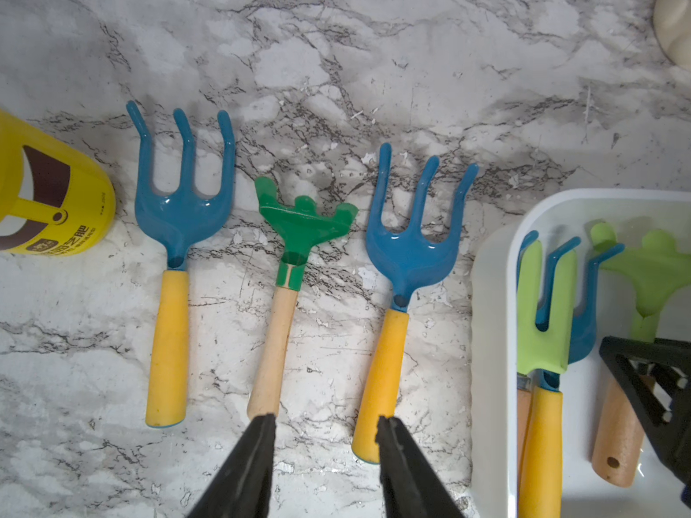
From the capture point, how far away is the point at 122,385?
0.211m

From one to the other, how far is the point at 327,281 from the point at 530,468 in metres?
0.190

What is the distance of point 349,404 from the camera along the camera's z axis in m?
0.231

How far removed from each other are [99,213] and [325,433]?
222 mm

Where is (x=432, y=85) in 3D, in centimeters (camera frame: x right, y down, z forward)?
(7.1, -13.5, 25.4)

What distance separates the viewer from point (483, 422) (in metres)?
0.208

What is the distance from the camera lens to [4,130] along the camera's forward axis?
133 mm

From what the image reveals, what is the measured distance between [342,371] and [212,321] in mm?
107

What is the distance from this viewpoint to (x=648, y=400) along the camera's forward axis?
0.192m

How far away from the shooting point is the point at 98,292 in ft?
0.696

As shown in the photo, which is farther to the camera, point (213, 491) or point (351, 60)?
point (351, 60)

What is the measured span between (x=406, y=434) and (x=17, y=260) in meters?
0.296

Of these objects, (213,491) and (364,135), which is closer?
(213,491)

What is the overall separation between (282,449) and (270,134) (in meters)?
0.231

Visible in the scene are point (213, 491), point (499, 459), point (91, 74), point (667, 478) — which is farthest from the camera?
point (667, 478)

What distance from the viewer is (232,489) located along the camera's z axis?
0.205 ft

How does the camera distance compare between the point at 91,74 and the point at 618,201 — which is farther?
the point at 91,74

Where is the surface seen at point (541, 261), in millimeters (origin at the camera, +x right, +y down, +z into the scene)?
(145, 2, 234)

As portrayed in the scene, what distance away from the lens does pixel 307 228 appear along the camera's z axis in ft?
0.734

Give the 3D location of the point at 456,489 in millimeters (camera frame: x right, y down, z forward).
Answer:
(86, 170, 239)

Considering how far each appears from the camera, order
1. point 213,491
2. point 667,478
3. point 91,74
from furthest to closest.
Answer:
point 667,478
point 91,74
point 213,491

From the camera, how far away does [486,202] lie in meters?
0.254

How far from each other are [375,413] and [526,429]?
11.0cm
